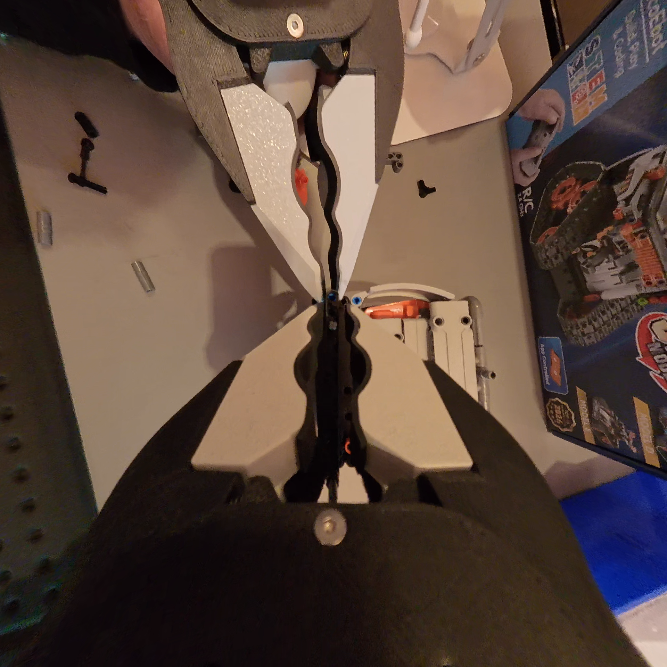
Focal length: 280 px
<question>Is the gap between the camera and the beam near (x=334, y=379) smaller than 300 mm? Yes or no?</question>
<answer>Yes</answer>
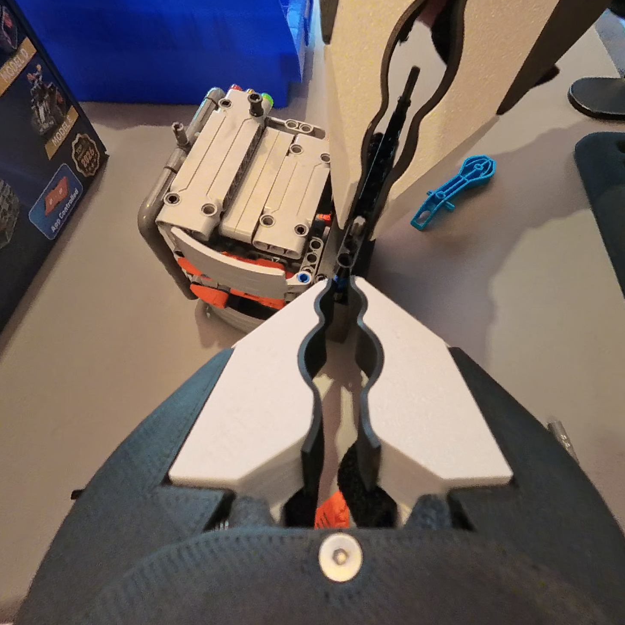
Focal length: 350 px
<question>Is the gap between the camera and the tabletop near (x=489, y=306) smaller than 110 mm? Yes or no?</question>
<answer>No</answer>
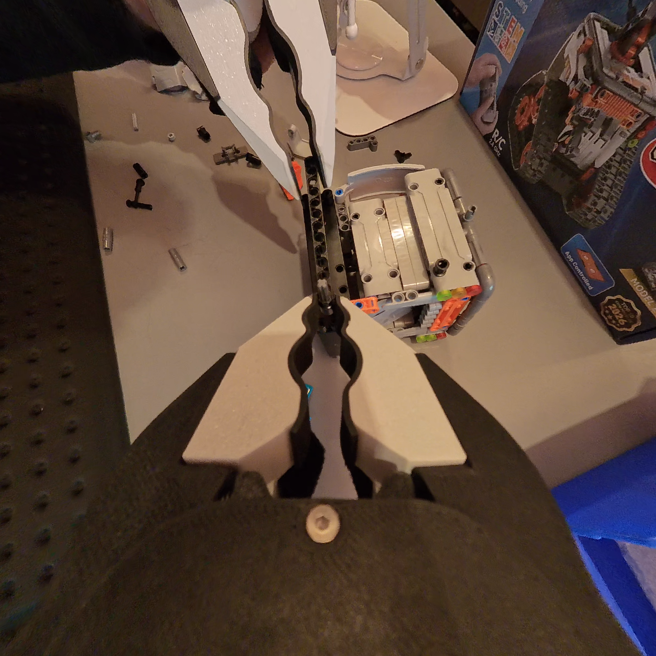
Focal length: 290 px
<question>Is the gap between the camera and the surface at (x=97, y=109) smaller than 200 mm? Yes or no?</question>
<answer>No</answer>
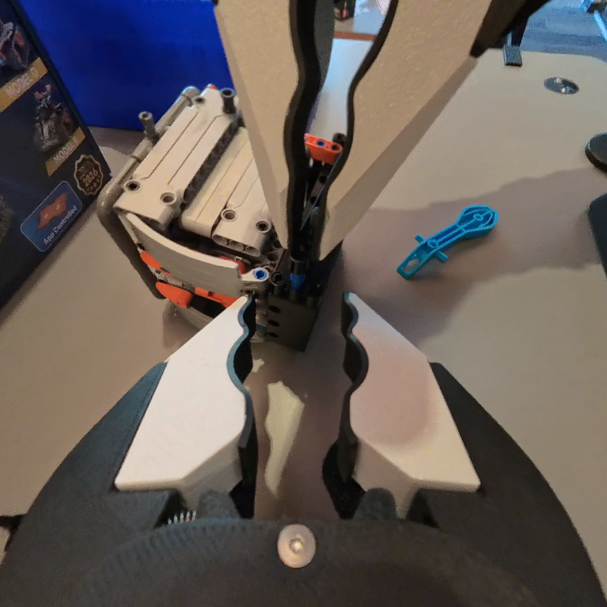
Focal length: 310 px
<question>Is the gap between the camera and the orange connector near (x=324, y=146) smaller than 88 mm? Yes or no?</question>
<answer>No</answer>
